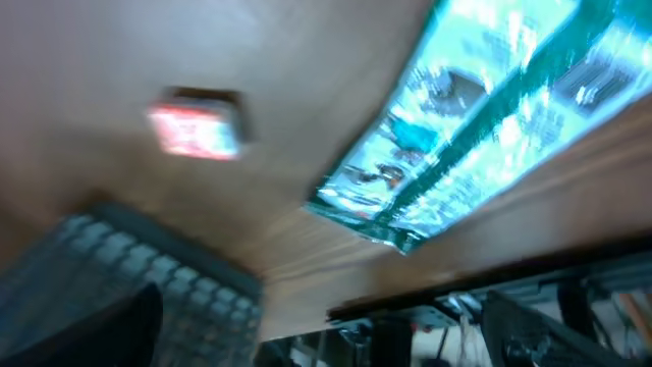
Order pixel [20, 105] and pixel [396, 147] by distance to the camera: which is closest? For pixel [20, 105] versus pixel [396, 147], closer to the camera is pixel [396, 147].
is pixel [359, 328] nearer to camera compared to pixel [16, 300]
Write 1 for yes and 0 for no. 0
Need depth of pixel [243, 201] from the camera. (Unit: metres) The camera sees pixel [243, 201] at a depth of 0.410 m.
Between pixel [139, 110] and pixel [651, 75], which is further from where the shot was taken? Looking at pixel [651, 75] and pixel [139, 110], the one further back is pixel [139, 110].
